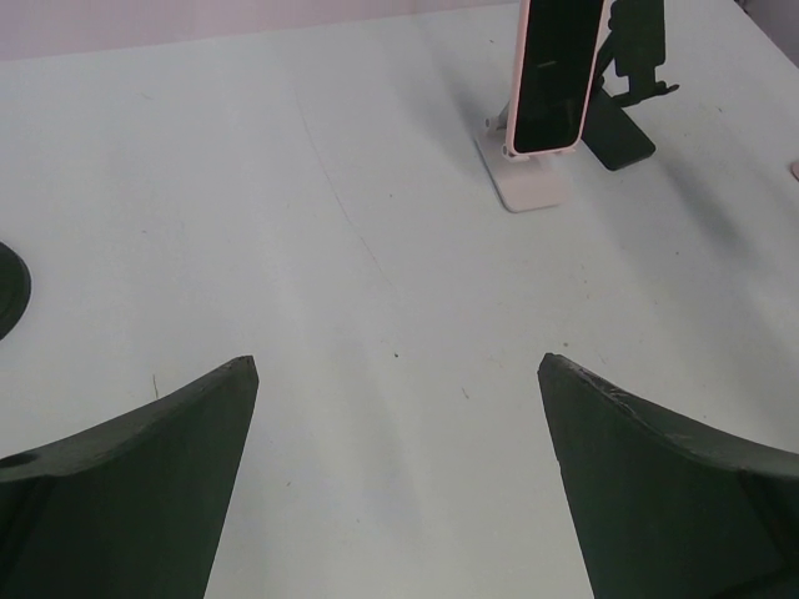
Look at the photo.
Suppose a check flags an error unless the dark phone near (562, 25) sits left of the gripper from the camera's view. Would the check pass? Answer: No
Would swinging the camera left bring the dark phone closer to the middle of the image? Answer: No
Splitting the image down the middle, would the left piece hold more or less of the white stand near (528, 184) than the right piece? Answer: Less
